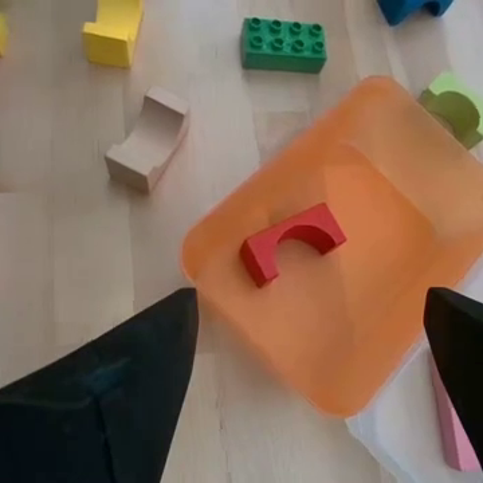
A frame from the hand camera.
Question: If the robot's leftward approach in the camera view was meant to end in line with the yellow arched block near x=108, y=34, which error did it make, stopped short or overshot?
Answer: Stopped short

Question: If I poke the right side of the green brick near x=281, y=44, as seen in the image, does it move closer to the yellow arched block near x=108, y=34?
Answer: Yes

